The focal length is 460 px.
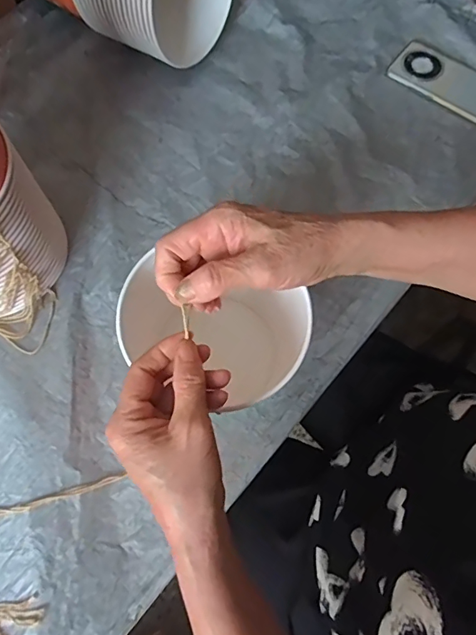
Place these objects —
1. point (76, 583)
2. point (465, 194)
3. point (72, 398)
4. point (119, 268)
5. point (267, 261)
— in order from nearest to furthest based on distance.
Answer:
point (267, 261) < point (76, 583) < point (72, 398) < point (119, 268) < point (465, 194)

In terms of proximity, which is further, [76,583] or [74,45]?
[74,45]

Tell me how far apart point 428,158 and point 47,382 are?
542 millimetres

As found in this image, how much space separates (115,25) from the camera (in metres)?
0.568

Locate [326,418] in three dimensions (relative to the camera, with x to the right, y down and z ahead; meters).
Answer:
(0.115, 0.134, 0.609)

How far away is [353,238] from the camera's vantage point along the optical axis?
0.314m

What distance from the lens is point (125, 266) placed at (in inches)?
21.20

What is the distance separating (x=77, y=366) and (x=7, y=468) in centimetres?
12.4

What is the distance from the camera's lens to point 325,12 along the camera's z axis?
0.682 m

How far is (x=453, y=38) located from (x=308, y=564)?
2.347 ft

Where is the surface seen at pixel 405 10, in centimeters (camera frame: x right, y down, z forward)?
(23.5, -43.6, 67.5)

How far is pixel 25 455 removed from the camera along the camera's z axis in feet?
1.484

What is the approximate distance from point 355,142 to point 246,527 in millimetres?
503

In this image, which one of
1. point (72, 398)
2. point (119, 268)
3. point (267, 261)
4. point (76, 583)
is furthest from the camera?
point (119, 268)

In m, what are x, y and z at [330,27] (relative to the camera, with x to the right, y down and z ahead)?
(0.131, -0.418, 0.678)

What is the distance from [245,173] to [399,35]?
0.314 m

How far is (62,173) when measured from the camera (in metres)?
0.573

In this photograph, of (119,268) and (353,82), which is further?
(353,82)

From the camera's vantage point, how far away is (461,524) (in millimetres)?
275

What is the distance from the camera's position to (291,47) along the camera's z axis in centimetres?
65.4

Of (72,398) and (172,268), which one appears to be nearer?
(172,268)

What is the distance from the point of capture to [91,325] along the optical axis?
513 mm

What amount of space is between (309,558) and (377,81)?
0.610 meters
